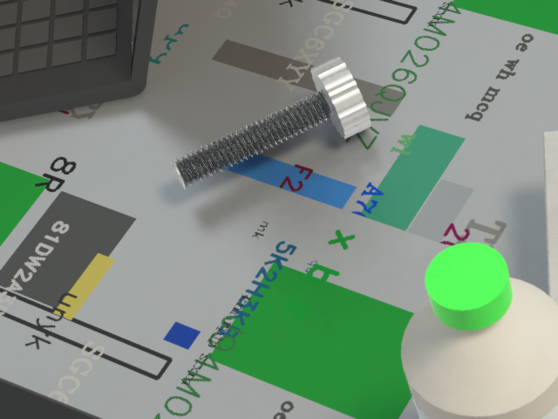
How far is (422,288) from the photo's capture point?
84.8cm

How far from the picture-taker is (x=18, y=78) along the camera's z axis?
97.8cm

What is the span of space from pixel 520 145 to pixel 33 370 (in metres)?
0.255

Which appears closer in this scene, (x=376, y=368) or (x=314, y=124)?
(x=376, y=368)

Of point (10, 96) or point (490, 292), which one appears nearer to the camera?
point (490, 292)

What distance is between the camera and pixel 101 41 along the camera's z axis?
98.0cm

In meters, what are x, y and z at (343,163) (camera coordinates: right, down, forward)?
(0.031, -0.022, 0.905)

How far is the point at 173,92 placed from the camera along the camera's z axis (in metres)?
0.963

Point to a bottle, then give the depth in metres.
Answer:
(481, 341), 0.671 metres

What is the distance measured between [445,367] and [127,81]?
0.335m

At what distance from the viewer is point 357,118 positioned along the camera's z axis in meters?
0.894

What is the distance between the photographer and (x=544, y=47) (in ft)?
3.024

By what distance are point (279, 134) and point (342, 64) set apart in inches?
1.80

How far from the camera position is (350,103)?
0.889 m

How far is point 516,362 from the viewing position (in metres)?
0.675

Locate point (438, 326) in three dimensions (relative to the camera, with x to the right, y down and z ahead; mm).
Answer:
(58, 43, 679)

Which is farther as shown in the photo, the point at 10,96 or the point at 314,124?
the point at 10,96

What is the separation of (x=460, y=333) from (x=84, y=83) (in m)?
0.355
